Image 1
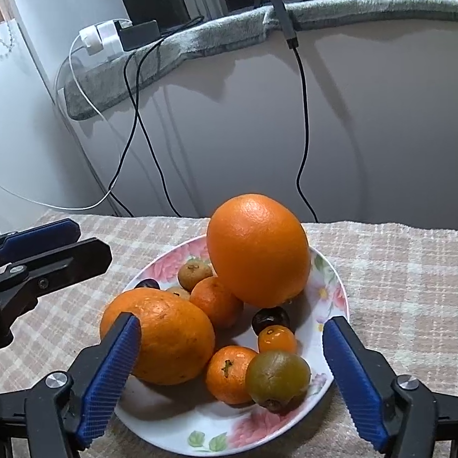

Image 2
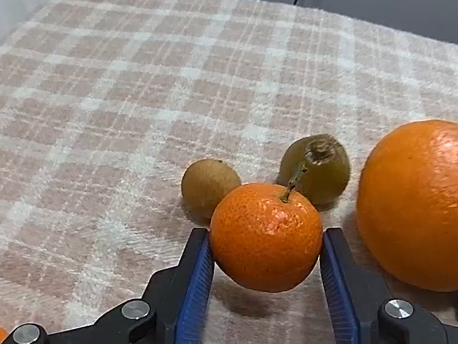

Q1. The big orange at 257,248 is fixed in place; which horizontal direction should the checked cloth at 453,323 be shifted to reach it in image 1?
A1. left

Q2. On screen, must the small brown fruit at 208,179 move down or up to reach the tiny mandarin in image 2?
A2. down

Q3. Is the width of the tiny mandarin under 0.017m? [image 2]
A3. no

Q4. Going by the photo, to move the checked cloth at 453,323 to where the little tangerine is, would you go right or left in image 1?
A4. left

